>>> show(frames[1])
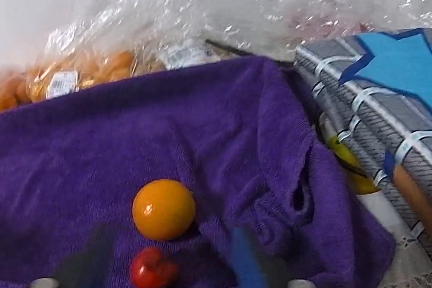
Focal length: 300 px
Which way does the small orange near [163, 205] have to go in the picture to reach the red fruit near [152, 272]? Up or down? down
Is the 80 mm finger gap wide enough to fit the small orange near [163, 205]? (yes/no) yes
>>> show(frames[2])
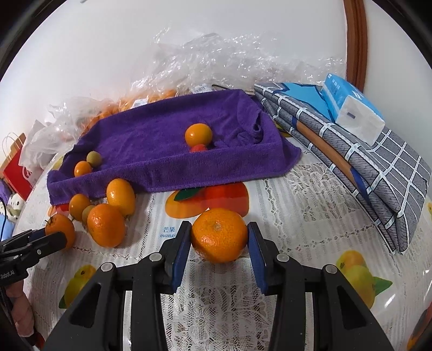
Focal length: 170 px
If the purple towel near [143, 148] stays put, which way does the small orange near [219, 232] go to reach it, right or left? left
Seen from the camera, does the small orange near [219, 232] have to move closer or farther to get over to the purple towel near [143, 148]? farther
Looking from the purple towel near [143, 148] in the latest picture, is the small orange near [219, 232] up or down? down
